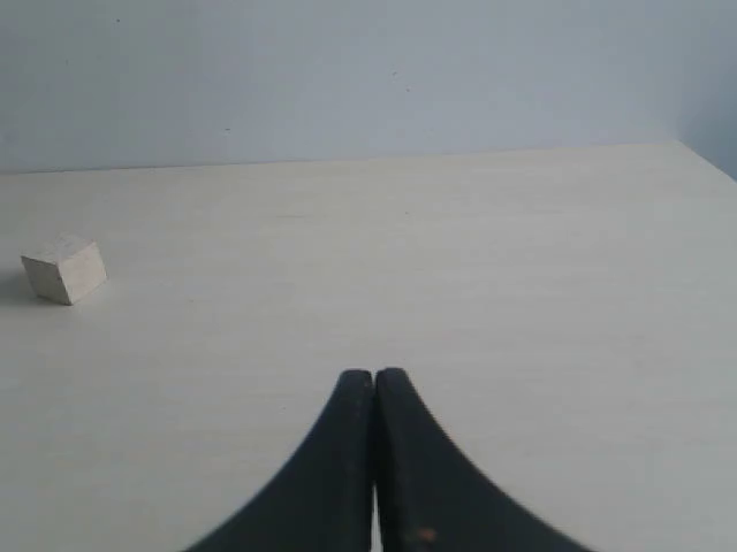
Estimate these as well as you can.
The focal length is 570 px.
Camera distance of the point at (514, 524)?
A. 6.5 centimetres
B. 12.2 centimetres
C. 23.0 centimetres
A
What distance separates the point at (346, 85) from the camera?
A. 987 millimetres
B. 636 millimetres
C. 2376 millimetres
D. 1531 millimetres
B
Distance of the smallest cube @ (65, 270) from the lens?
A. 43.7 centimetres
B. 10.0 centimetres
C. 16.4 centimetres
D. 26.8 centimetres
A
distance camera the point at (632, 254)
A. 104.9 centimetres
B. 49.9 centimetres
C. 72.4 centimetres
B
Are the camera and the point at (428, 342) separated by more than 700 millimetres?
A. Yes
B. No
B
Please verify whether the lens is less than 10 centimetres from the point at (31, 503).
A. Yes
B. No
B
